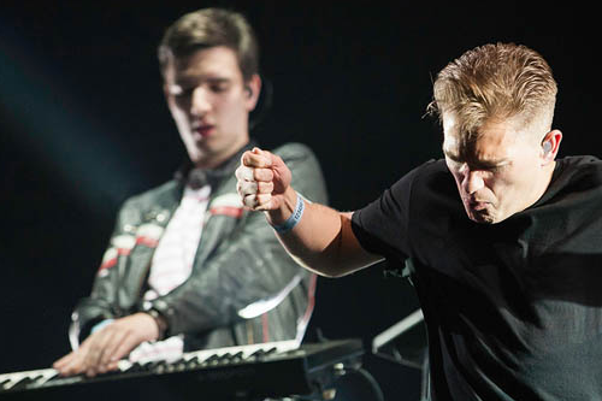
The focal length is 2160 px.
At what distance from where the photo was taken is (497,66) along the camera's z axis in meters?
4.69

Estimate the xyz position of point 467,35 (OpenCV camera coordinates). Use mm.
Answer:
(880, -871, 11378)

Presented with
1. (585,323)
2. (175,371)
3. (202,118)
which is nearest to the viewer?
(585,323)

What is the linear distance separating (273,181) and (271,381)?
2.70 metres

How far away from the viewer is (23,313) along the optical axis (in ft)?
40.4

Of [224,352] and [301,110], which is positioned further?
[301,110]

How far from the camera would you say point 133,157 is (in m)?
12.0

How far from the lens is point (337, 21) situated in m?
12.0

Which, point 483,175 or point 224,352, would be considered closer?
point 483,175

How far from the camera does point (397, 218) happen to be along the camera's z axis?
16.4 ft

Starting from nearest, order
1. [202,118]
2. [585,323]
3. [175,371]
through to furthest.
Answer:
[585,323]
[175,371]
[202,118]

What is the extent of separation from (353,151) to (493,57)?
6.83m

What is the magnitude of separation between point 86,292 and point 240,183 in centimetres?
735

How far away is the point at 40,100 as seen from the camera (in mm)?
12468

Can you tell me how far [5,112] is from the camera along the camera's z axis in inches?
491

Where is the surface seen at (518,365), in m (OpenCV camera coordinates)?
(0.45, 0.34, 4.42)

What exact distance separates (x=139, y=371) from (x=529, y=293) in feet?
11.4

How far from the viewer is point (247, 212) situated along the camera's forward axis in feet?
32.6

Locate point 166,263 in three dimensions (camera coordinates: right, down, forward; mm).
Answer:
(-635, 297, 10234)

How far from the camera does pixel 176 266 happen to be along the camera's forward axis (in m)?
10.2

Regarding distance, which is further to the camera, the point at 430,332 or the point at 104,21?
the point at 104,21

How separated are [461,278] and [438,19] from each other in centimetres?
697

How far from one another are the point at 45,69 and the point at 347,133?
1940mm
